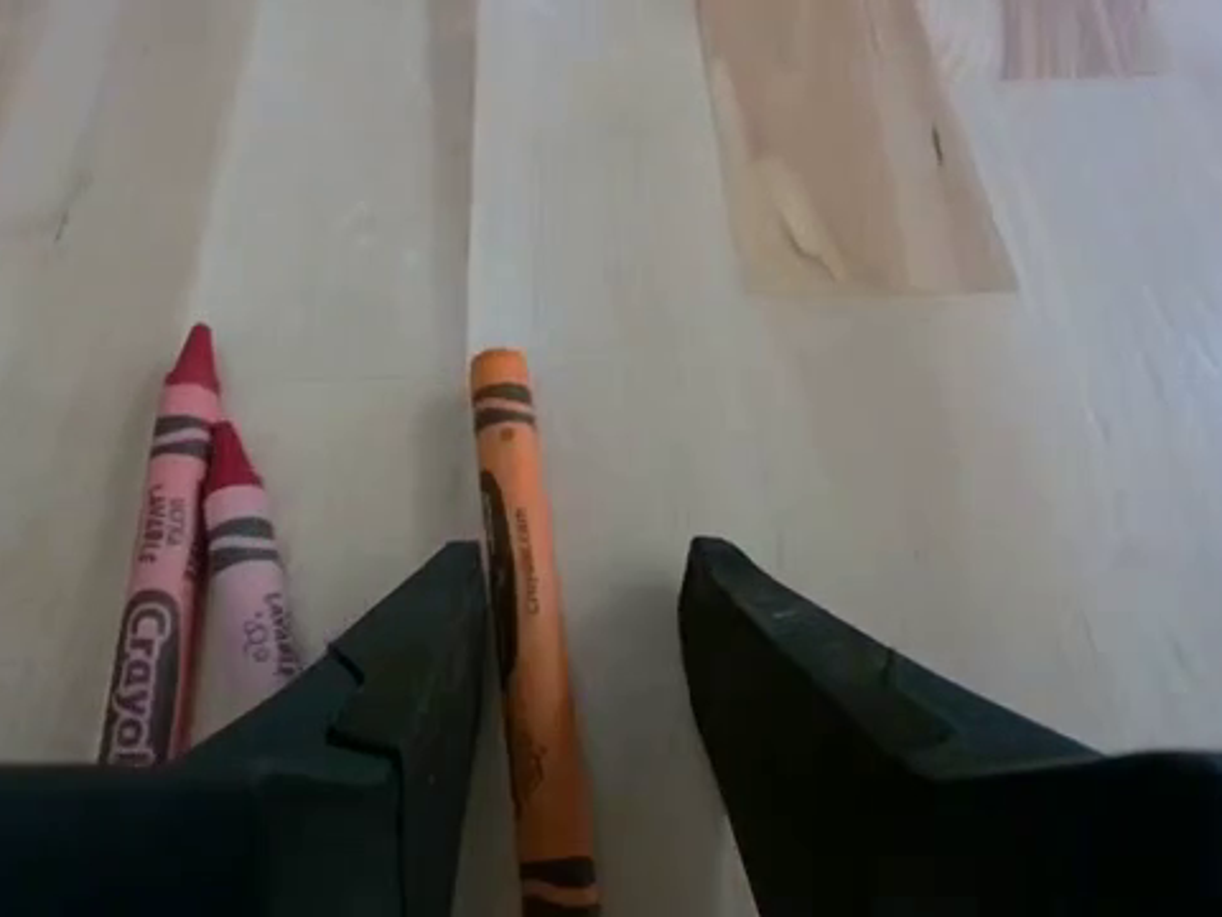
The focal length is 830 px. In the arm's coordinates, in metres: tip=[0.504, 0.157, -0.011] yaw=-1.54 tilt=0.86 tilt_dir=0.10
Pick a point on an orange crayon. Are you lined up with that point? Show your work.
Orange crayon: at (520, 612)
Where the gripper would land, going straight down: (599, 595)
Gap right in the image ≈ -0.009 m
Gap up in the image ≈ -0.008 m
Image right, in the arm's axes = (cos(yaw), sin(yaw)) = (cos(-1.54), sin(-1.54)) = (0.031, -1.000)
Image up, in the arm's axes = (-sin(yaw), cos(yaw)) = (1.000, 0.031)
Move = gap right × image right + gap up × image up = -0.009 × (0.031, -1.000) + (-0.008) × (1.000, 0.031) = (-0.008, 0.009) m
Goal = tip + move = (0.504, 0.157) + (-0.008, 0.009) = (0.496, 0.166) m
Distance to move = √((-0.008)² + 0.009²) = 0.012 m
Lined up (within 0.02 m)? 0.012 < 0.02, so yes
